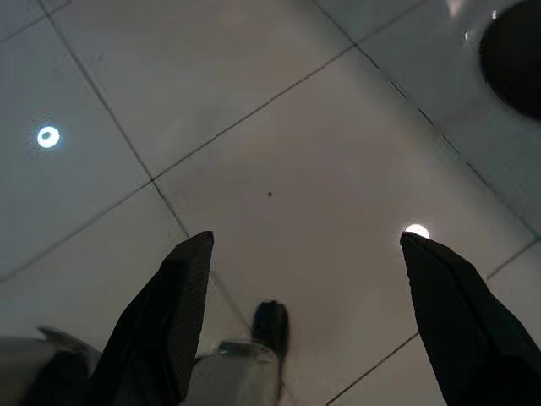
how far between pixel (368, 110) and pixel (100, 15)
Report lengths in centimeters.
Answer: 74.8 centimeters.
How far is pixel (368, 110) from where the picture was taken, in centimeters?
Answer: 79.5 centimeters.
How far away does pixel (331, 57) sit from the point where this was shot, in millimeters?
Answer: 828 millimeters.
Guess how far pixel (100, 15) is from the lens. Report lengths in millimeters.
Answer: 918 millimeters.
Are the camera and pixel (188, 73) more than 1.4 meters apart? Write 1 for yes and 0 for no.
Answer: 0
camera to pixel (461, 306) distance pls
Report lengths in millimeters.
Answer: 77 millimeters.
